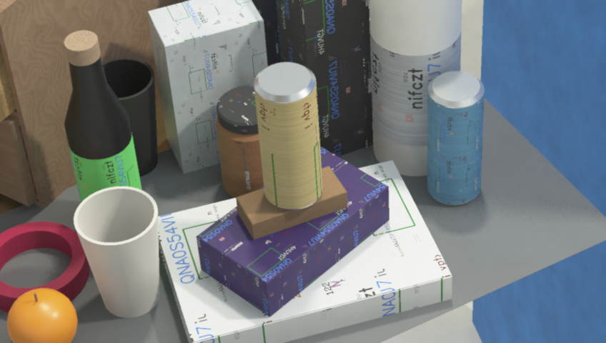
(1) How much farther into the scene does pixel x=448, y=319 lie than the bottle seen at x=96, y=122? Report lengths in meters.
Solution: ~1.14 m
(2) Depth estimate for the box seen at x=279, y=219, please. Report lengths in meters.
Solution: ~1.33 m
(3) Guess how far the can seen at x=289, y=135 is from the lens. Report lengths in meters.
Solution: ~1.26 m
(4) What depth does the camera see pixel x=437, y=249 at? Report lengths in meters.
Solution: ~1.38 m
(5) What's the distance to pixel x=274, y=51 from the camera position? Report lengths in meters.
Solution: ~1.55 m
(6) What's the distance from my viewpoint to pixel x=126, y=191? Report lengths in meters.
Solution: ~1.35 m
